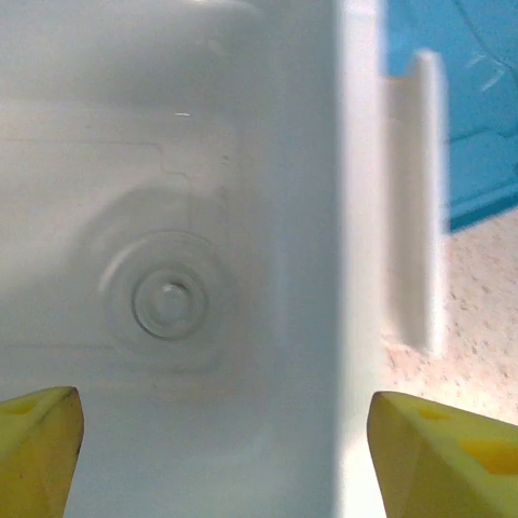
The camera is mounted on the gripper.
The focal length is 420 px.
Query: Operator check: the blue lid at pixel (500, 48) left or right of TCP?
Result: Right
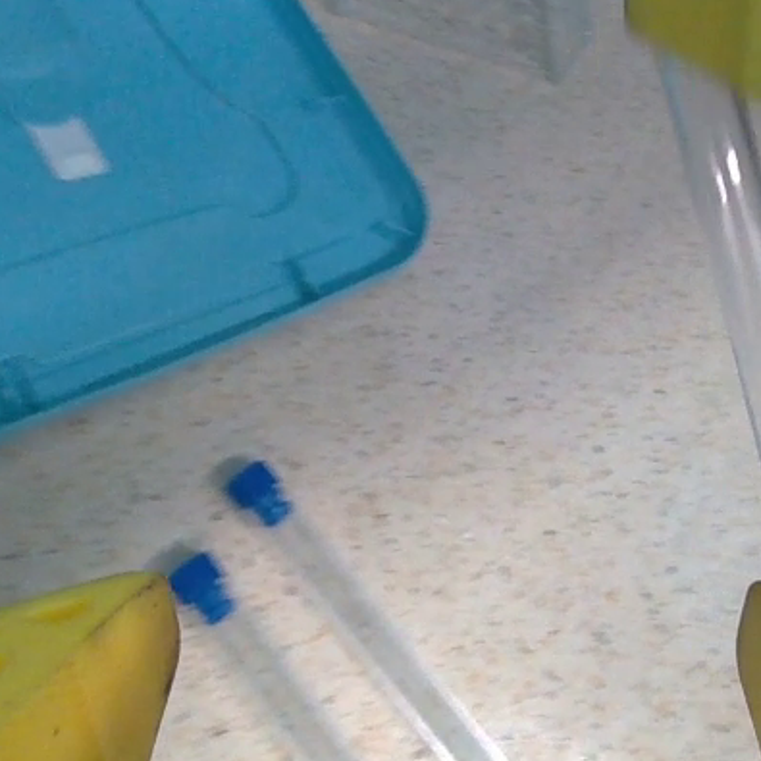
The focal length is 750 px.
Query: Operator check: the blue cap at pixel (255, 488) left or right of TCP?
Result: Left
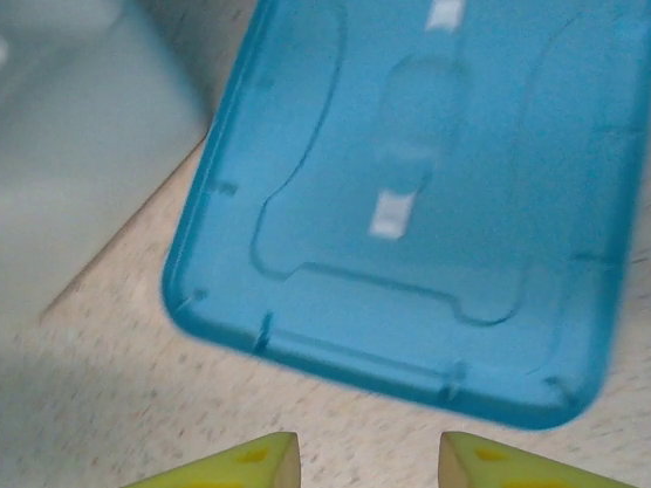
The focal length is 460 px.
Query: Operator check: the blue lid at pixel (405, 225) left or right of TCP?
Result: Right
